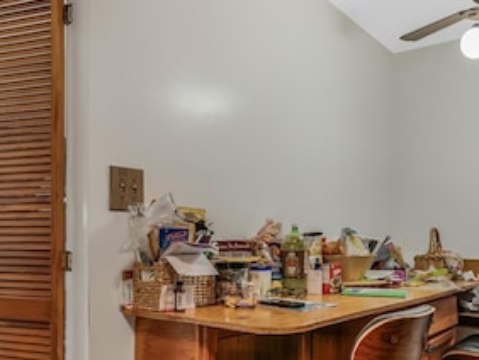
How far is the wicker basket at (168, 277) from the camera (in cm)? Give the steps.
Opposite edges: (131, 284), (216, 283)
Actual span ~ 28.8 cm
Span in the image = sqrt((216 - 131)**2 + (284 - 283)**2) = 85 px
Focal length ~ 500 px
Depth = focal length * actual span / span in the image = 500 * 28.8 / 85 = 169.4 cm
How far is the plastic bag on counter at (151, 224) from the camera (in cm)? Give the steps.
Opposite edges: (170, 193), (133, 259)
Actual span ~ 27.4 cm
Span in the image = sqrt((170 - 133)**2 + (259 - 193)**2) = 76 px
Depth = focal length * actual span / span in the image = 500 * 27.4 / 76 = 180.3 cm
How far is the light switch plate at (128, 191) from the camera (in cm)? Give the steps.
Opposite edges: (126, 166), (126, 211)
Actual span ~ 15.8 cm
Span in the image = 211 - 166 = 45 px
Depth = focal length * actual span / span in the image = 500 * 15.8 / 45 = 175.6 cm
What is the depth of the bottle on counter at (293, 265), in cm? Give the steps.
Opposite edges: (293, 224), (295, 297)
Actual span ~ 30.5 cm
Span in the image = sqrt((295 - 293)**2 + (297 - 224)**2) = 73 px
Depth = focal length * actual span / span in the image = 500 * 30.5 / 73 = 208.9 cm
